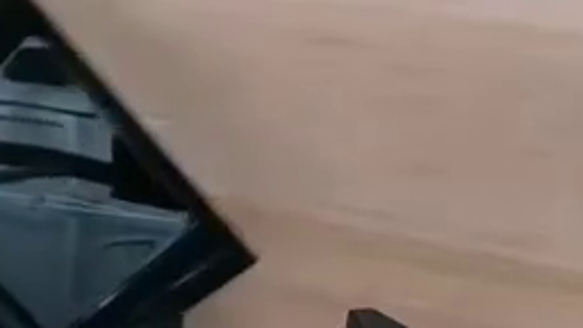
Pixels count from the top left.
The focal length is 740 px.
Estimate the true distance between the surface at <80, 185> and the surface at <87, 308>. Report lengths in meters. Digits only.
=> 0.025
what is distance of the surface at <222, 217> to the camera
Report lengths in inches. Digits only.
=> 5.3
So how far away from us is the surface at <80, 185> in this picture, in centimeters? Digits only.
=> 13.6
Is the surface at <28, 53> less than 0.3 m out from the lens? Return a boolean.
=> True
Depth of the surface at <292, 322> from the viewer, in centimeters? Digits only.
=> 14.0
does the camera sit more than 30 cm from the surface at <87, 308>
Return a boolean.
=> False
